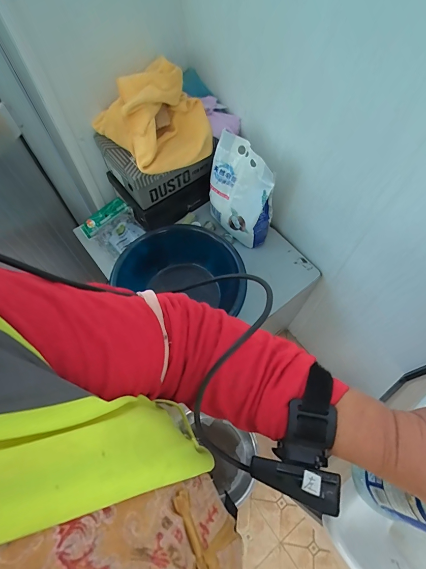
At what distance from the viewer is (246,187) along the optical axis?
81.4cm

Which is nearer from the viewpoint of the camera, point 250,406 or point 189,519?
point 189,519

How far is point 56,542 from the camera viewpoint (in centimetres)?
13.0

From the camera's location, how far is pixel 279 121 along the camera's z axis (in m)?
0.77

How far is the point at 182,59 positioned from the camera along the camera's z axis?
98.0 centimetres

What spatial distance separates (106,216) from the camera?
0.93m

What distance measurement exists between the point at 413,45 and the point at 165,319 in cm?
54.7

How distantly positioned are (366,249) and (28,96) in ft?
2.71

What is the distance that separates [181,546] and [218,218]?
0.84 meters

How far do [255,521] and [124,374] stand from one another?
1151 mm

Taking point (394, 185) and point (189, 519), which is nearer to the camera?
point (189, 519)

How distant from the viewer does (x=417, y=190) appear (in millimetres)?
544

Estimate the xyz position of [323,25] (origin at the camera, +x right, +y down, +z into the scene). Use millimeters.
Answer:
(200, -471, 559)

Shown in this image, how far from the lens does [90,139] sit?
0.88 m

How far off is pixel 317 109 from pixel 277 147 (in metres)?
0.16

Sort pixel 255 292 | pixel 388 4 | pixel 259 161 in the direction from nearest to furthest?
pixel 388 4, pixel 259 161, pixel 255 292

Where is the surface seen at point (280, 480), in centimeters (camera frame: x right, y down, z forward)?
(5.5, 15.8, 24.9)

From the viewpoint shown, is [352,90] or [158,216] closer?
[352,90]

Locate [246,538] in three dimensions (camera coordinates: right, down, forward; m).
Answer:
(0.113, 0.847, 1.027)

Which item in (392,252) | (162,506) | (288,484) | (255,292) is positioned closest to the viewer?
(162,506)

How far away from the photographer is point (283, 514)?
1.06m

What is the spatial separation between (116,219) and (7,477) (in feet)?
2.87

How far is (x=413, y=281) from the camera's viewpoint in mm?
674
